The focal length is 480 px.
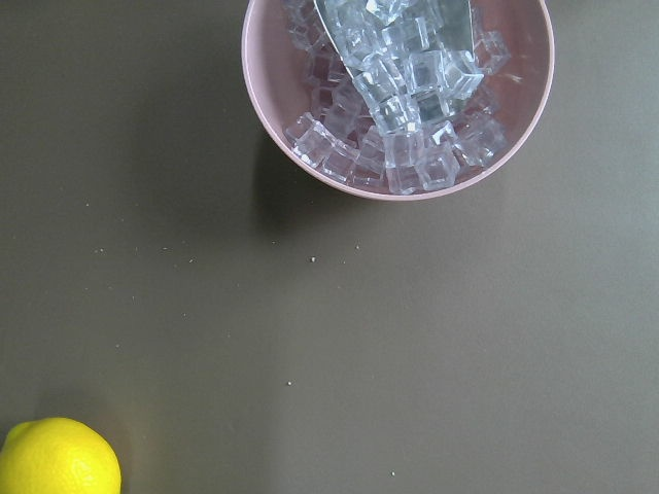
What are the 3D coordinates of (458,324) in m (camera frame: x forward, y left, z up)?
(0.380, -0.102, -0.063)

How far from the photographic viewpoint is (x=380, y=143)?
0.331m

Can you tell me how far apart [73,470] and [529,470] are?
1.083 feet

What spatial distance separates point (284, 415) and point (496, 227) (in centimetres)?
22.6

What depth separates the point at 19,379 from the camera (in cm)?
37.4

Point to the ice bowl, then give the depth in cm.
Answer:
(396, 134), 31.3 cm

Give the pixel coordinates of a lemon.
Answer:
[58, 457]

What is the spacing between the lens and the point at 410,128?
0.314 meters

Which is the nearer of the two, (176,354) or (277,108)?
(277,108)

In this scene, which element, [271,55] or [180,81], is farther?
[180,81]

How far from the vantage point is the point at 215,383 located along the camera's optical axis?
0.375 m

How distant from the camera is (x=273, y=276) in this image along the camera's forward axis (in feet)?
1.257

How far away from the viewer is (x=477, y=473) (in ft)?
1.211

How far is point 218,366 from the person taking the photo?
14.81 inches

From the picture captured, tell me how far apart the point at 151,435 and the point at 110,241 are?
0.516ft

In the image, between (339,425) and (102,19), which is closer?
(339,425)

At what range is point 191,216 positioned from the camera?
1.272 ft

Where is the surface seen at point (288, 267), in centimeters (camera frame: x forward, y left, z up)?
(38.4, 3.4, -1.7)

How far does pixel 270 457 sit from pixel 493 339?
199mm
